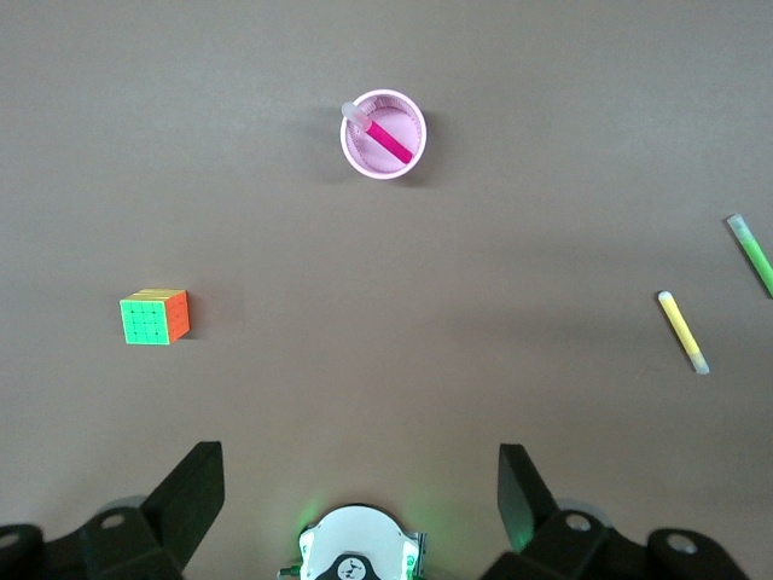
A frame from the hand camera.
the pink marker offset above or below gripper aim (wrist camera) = 220 mm up.
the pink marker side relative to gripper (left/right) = Left.
